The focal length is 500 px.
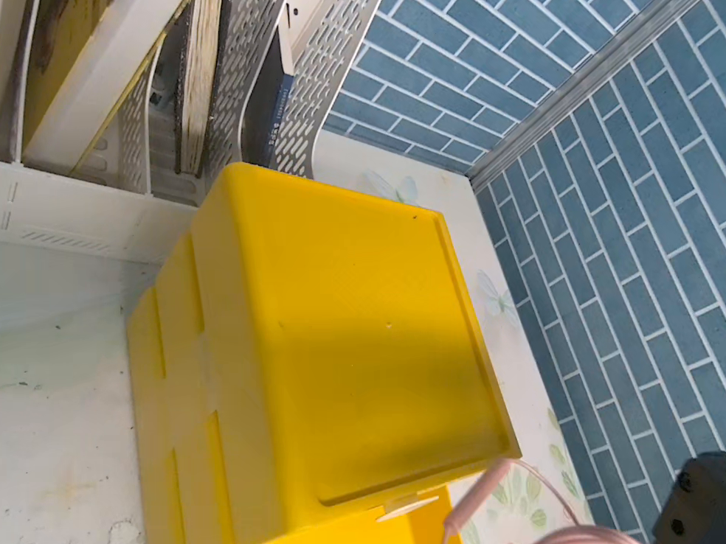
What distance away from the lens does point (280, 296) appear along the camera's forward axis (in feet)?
0.948

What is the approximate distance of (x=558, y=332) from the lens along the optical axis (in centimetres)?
83.3

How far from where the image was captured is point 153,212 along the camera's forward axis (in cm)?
45.3

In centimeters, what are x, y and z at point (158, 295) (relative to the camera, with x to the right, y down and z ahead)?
(-14.5, 1.8, 40.3)

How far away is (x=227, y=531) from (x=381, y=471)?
0.303 feet

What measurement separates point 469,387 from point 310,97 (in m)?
0.387

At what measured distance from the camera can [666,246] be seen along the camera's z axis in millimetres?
691

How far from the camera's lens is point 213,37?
1.471 ft

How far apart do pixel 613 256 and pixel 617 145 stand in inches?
6.77

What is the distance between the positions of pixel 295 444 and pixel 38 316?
29.0 centimetres

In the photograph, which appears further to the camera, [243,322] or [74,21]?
[74,21]

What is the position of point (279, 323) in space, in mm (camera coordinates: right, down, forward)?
(-42, 27, 281)

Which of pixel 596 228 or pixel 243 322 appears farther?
pixel 596 228

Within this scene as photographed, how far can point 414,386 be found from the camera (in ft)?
1.037

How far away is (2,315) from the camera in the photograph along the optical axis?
1.418 feet

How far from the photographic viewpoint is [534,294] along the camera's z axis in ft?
2.873

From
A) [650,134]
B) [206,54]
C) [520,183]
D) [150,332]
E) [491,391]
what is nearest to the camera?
[491,391]

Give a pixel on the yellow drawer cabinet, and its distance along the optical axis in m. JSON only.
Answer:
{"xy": [341, 341], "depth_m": 0.300}
